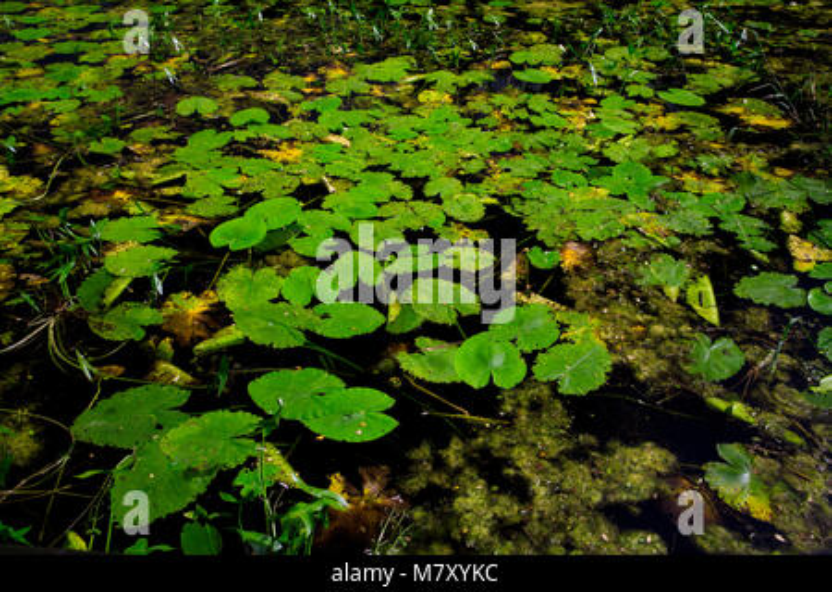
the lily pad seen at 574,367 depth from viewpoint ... 1.33 m
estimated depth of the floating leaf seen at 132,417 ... 1.21 m
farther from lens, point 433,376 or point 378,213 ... Point 378,213
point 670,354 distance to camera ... 1.38 m
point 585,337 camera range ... 1.42 m
